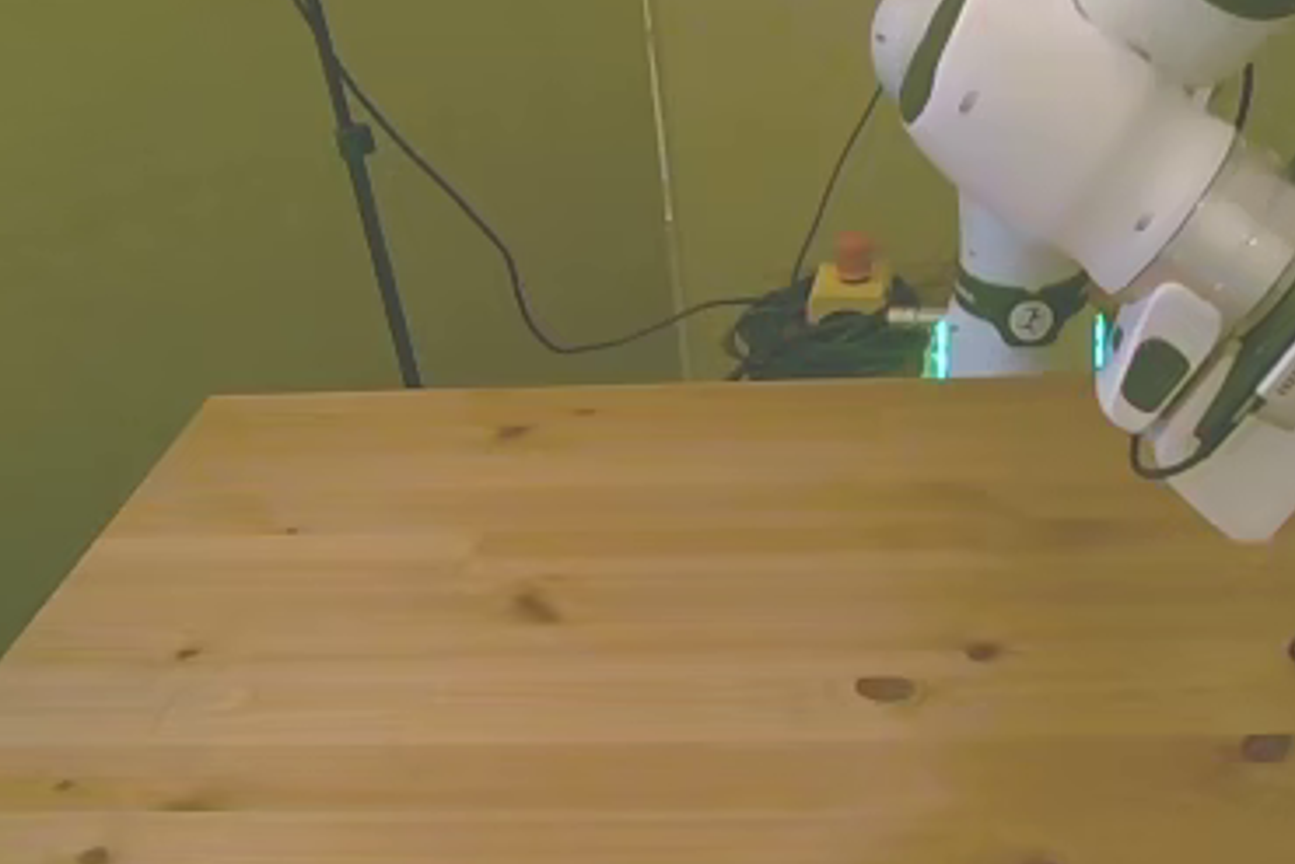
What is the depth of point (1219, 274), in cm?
56.3
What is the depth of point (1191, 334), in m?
0.578
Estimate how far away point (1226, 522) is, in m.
0.617
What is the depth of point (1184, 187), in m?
0.557
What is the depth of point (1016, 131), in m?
0.556
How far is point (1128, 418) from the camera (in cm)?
59.7
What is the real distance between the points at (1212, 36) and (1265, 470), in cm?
18.6
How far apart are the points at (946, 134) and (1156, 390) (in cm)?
14.0
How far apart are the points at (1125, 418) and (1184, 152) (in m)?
0.113
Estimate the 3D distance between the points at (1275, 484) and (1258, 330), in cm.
7.2
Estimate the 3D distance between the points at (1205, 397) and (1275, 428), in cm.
3.7
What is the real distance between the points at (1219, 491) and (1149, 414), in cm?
5.3
